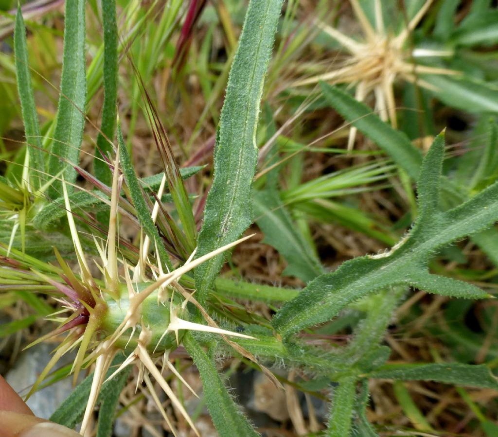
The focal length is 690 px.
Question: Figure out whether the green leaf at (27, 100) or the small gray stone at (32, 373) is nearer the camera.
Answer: green leaf

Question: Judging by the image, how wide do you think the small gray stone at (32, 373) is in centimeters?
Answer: 1.5

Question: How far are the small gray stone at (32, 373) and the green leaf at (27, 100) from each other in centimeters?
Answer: 7.1

